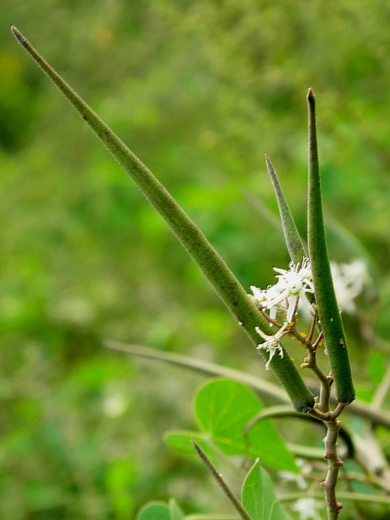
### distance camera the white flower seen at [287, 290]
roughly 150mm

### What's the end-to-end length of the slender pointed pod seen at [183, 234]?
roughly 80mm

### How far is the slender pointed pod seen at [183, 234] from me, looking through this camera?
roughly 137mm

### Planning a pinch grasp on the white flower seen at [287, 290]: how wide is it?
roughly 11mm

